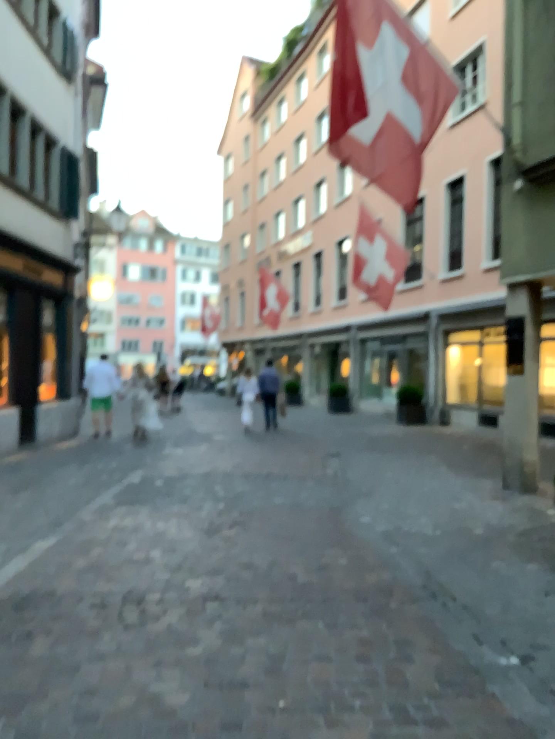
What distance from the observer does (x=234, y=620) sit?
3279 mm

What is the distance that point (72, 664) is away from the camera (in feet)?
9.15

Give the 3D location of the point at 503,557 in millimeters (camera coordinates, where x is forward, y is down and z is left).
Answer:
(4578, 1432, -1655)

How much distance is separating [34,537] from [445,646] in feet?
10.2

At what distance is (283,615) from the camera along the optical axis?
338 cm

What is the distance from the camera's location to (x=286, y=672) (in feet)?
8.95

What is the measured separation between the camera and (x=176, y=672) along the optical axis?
8.88 feet

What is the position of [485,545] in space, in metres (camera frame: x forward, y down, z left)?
(4.84, 1.42, -1.62)

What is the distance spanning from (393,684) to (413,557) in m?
1.93

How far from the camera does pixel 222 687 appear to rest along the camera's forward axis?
8.49ft

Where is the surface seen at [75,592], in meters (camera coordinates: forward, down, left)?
(3.68, 1.36, 1.18)

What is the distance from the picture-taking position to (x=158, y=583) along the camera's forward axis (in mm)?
3822

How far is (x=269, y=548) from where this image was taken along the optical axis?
15.1 ft

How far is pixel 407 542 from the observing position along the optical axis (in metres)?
4.88
